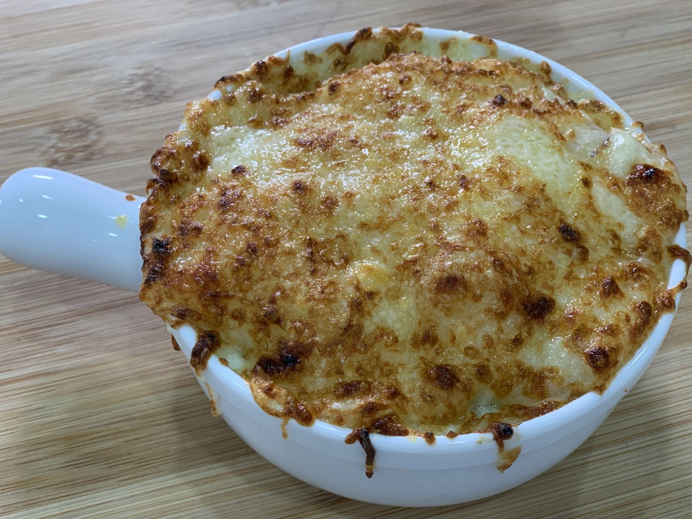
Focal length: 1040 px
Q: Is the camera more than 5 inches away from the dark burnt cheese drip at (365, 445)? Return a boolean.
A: True
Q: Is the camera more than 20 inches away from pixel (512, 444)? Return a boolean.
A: False
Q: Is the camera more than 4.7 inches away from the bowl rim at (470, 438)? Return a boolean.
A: True
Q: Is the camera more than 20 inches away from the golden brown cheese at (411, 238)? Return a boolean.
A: False
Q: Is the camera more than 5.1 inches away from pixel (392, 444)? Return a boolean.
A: True
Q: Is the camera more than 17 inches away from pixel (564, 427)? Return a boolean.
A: False
